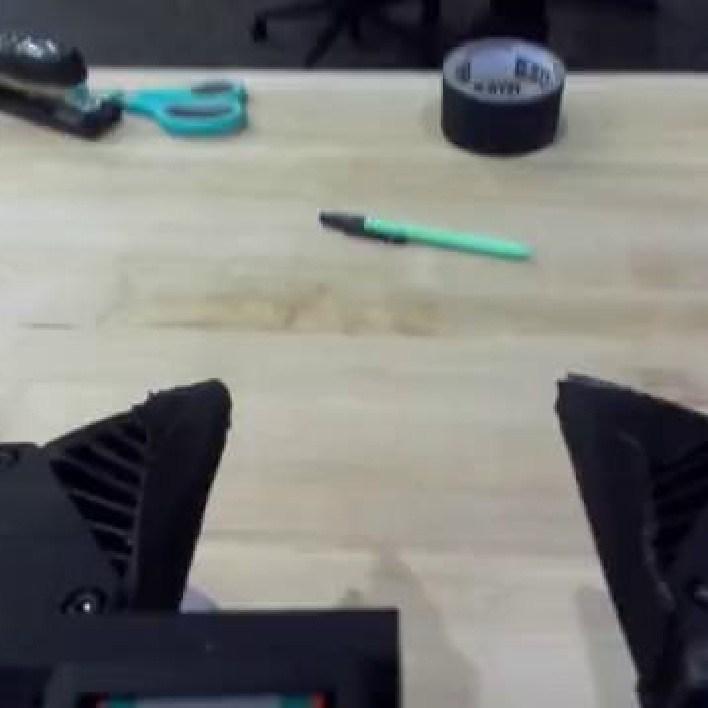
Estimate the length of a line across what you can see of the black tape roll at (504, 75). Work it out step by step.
Real size ≈ 8.7 cm
Opposite edges: (444, 94), (562, 99)
Size in pixels = √((562 − 444)² + (99 − 94)²) = 118 px
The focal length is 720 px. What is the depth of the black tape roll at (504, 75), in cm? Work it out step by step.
Distance = focal length × real size / size in pixels = 720 × 8.7 / 118 = 53.1 cm
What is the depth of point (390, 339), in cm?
43.1
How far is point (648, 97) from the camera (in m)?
0.607
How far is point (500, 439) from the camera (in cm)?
38.3
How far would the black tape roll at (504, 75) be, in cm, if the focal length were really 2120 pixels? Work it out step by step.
Distance = focal length × real size / size in pixels = 2120 × 8.7 / 118 = 156.3 cm
